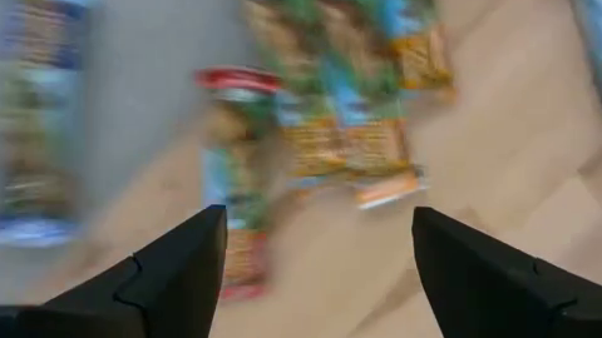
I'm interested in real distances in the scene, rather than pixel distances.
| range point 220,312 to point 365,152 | 12.6 cm. |
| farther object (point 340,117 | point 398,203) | Point 398,203. |
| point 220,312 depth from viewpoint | 24.0 cm. |
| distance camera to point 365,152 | 22.2 cm. |
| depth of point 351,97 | 21.2 cm. |
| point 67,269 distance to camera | 21.3 cm. |
